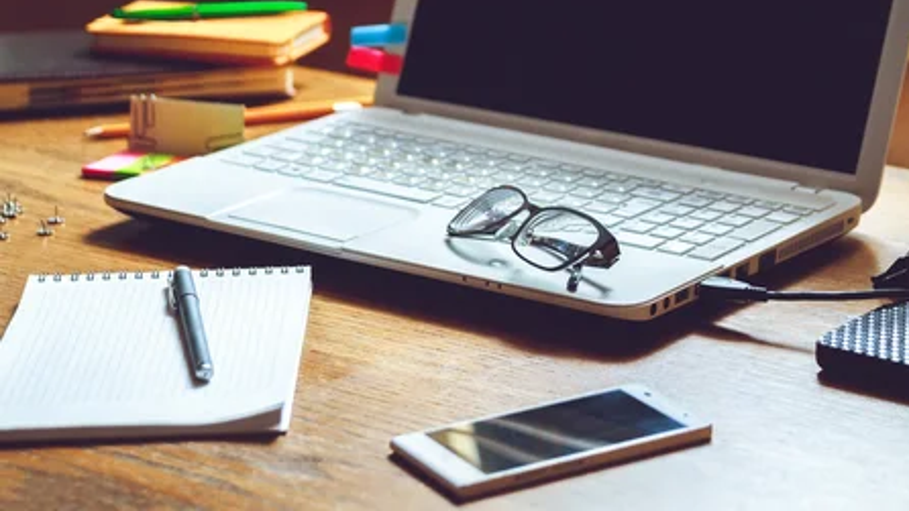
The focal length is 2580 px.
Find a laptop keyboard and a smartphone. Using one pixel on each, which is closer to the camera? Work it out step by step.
Laptop keyboard: at (530, 174), depth ≈ 152.5 cm
Smartphone: at (551, 438), depth ≈ 120.0 cm
Comparison: 120.0 < 152.5
Closer to the camera: smartphone
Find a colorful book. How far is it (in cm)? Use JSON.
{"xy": [215, 35], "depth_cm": 175.5}
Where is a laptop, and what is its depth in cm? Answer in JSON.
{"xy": [614, 45], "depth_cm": 156.9}
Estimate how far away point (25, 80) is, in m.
1.732
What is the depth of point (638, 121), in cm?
155.8
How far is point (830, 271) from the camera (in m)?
1.427
